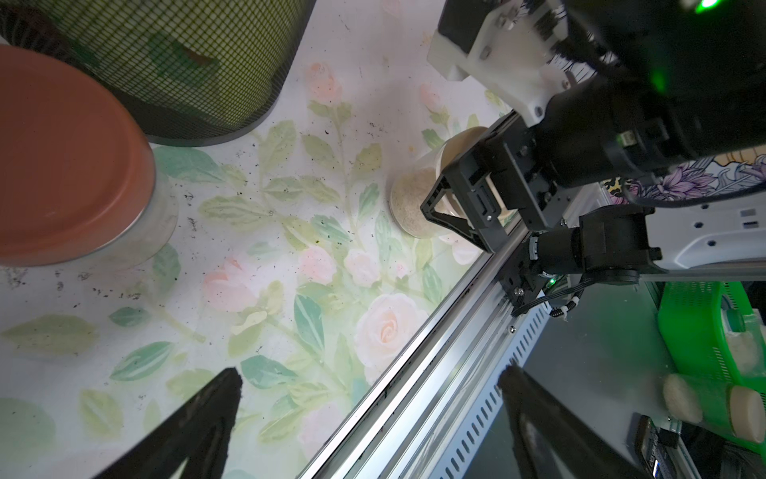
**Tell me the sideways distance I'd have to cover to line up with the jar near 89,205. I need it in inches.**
4.9 left

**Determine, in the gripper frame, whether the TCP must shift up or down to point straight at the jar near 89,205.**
up

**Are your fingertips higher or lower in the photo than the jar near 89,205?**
lower

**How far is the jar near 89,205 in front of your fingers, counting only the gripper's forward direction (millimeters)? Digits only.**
46

